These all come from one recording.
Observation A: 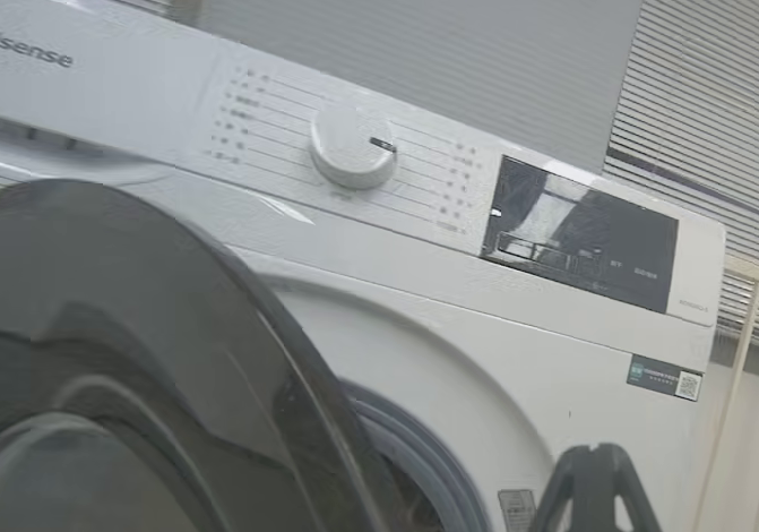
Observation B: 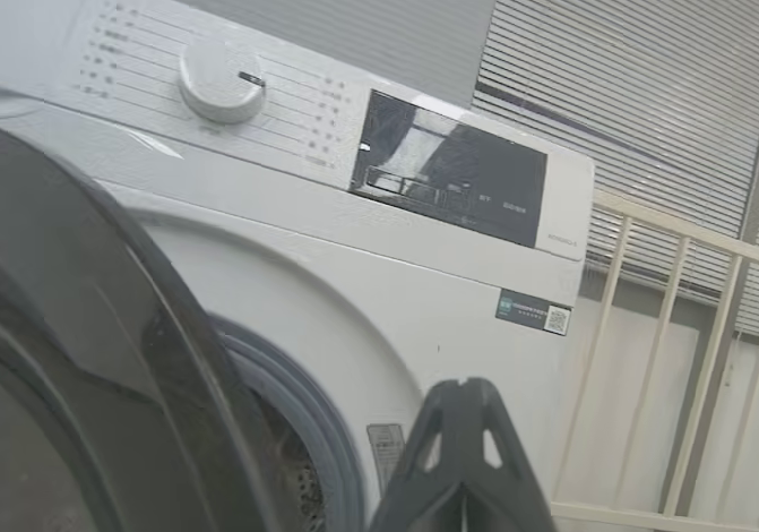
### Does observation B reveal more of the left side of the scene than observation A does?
No.

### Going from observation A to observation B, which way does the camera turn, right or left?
Right.

